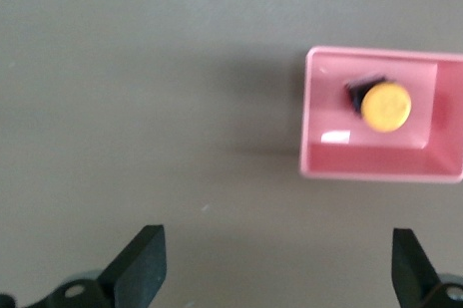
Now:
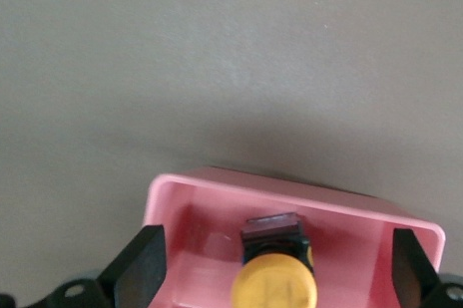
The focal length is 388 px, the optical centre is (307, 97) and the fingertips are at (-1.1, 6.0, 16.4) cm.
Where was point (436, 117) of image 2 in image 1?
out of view
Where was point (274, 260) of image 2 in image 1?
[383, 85]
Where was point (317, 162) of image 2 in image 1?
[389, 39]
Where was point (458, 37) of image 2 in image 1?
out of view
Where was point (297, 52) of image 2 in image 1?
out of view
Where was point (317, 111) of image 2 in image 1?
[384, 4]
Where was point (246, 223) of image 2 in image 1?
[350, 84]
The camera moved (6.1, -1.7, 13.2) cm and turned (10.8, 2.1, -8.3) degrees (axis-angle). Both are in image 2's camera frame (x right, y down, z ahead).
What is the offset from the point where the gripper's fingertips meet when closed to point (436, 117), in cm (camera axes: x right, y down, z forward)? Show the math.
In image 1: out of view, so can't triangulate
Estimated depth ≈ 26.2 cm
Right of the camera = (x − centre x) × depth / focal length = (436 − 307) × 26.2 / 388 = 8.7 cm
Down from the camera = (y − centre y) × depth / focal length = (117 − 97) × 26.2 / 388 = 1.4 cm
Offset = (right, down, depth) − fingertips = (8.7, 1.4, 26.2) − (-1.1, 6.0, 16.4) = (9.8, -4.6, 9.8) cm
Between the fingers? no
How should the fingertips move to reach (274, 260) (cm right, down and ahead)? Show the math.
In image 1: (383, 85)
Lens distortion: small
With the camera's turn undone = (383, 85) rotated by (-10.8, -2.1, 8.3) degrees = (365, 168)
Disparity in y = 168 − 260 = -92 px
Pixels from centre = 168 − 97 = 71 px
Depth = (focal length × move down − pixels from centre × move ahead) / disparity = (388 × (-1.7) − 71 × 13.2) / (-92) = (-659.6 − 937.2) / (-92) = -1596.8 / (-92) = 17.4 cm
Right of the camera = (x − centre x) × depth / focal length = (274 − 307) × 17.4 / 388 = -1.5 cm
Down from the camera = (y − centre y) × depth / focal length = (260 − 97) × 17.4 / 388 = 7.3 cm
Offset = (right, down, depth) − fingertips = (-1.5, 7.3, 17.4) − (-1.1, 6.0, 16.4) = (-0.4, 1.3, 1.0) cm
Between the fingers? maybe
